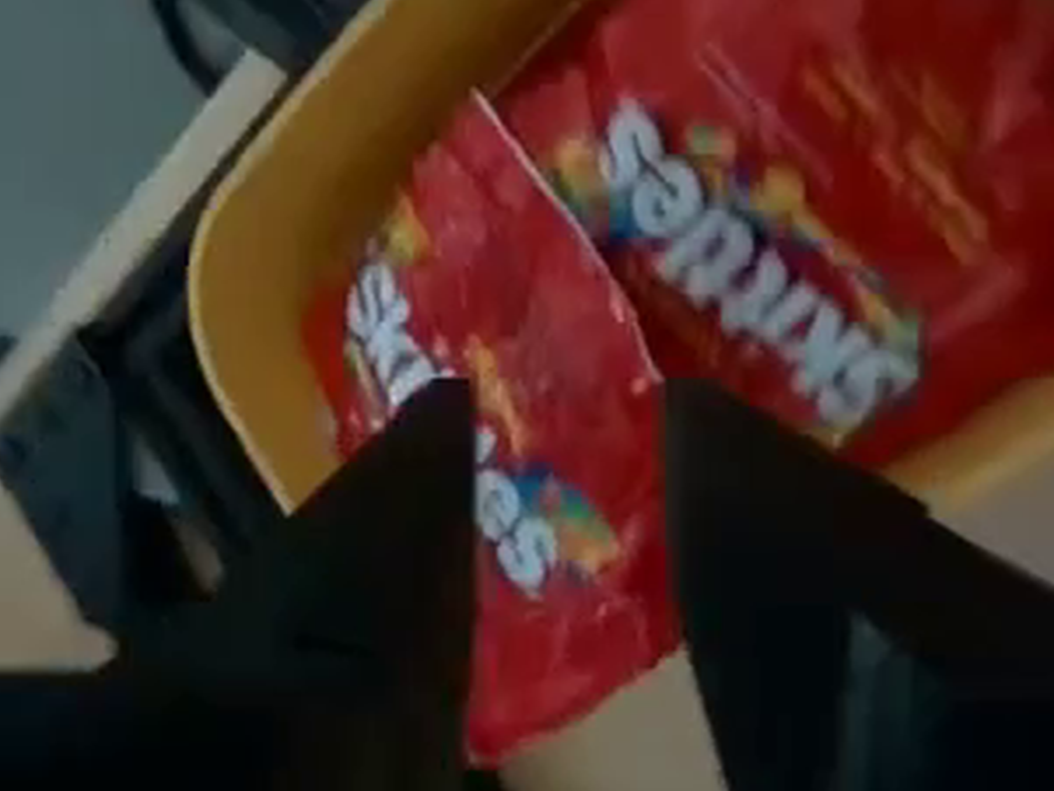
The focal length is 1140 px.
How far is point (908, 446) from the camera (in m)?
0.17
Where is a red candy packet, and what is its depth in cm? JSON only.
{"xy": [484, 299], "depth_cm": 17.3}
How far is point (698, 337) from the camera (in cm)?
16.1
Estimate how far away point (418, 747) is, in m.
0.07
